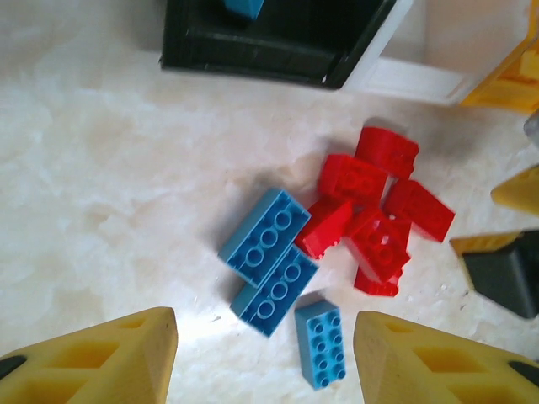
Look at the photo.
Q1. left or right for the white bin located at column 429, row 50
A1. The white bin located at column 429, row 50 lies to the gripper's right.

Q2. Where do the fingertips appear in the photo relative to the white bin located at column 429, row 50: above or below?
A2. In the photo, the fingertips are below the white bin located at column 429, row 50.

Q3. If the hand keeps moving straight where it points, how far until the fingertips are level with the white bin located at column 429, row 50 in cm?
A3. The remaining forward travel before the fingers are even with the white bin located at column 429, row 50 is 25.1 cm.

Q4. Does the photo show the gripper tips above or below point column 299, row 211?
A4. The gripper tips appear below point column 299, row 211 in the photo.

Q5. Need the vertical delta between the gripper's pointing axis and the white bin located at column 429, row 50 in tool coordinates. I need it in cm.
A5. Seen from the wrist camera, the white bin located at column 429, row 50 sits off the gripper axis vertically, at 6.7 cm up.

